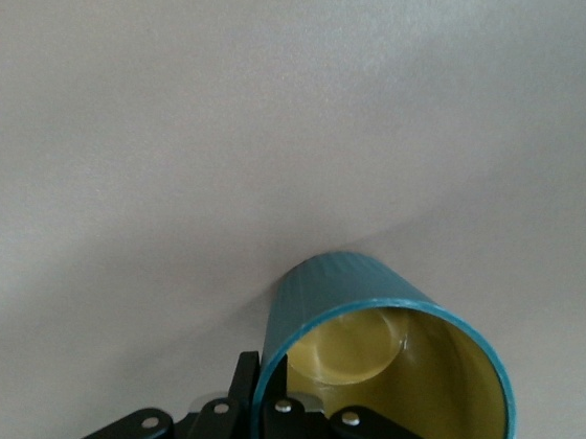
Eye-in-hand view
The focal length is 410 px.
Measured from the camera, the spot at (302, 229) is 20 centimetres away.
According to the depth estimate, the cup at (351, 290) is 14 centimetres from the camera.
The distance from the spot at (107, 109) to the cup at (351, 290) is 14 centimetres.
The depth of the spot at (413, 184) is 20 centimetres.
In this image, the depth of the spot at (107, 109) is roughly 19 centimetres.
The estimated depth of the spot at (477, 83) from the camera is 19 centimetres.
